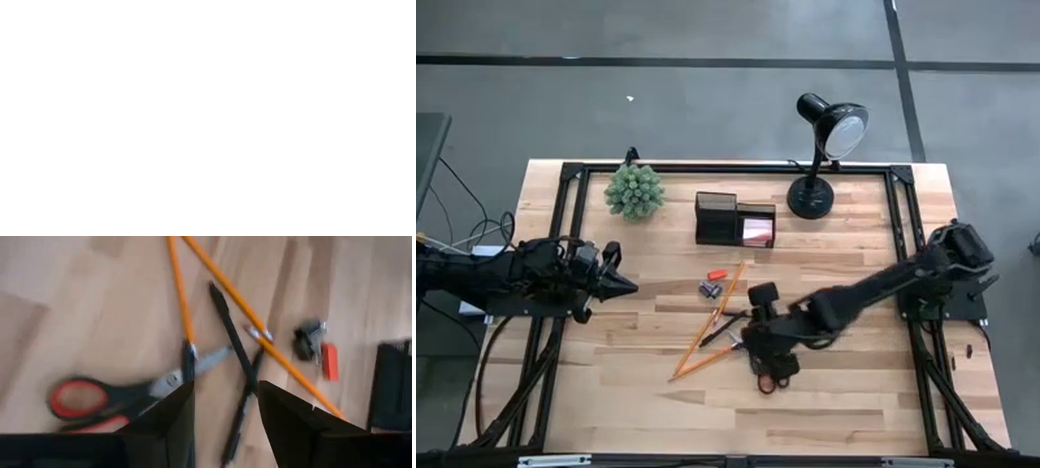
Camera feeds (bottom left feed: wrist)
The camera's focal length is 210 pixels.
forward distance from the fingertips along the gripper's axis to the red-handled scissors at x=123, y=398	2.8in.
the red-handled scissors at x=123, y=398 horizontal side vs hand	Left.
